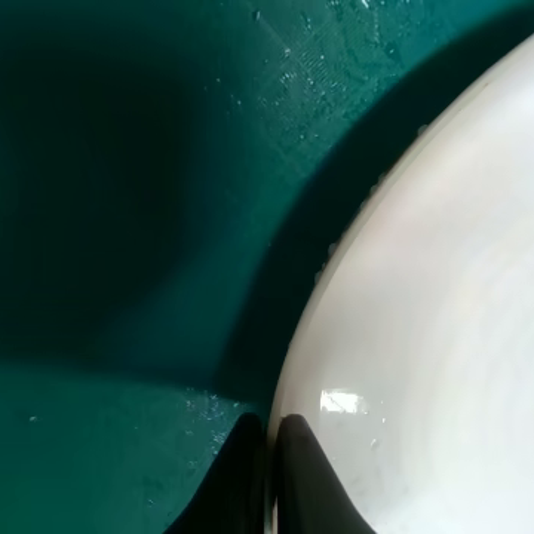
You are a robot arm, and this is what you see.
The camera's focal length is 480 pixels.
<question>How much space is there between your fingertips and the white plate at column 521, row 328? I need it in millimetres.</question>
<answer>About 64 mm from the white plate at column 521, row 328.</answer>
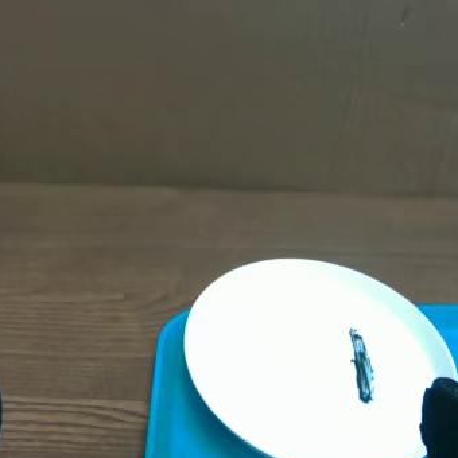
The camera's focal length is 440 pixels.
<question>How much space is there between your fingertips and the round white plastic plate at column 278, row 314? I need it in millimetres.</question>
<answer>About 260 mm from the round white plastic plate at column 278, row 314.</answer>
